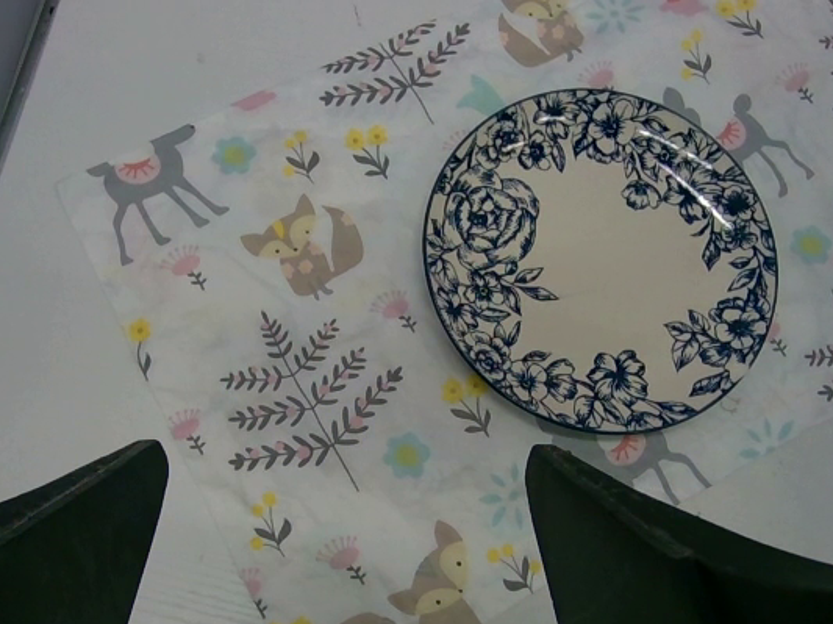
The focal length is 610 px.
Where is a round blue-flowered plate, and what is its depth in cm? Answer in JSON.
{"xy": [602, 261], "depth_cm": 37.5}
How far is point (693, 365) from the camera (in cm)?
36.3
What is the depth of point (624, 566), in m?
0.096
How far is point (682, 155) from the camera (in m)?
0.381
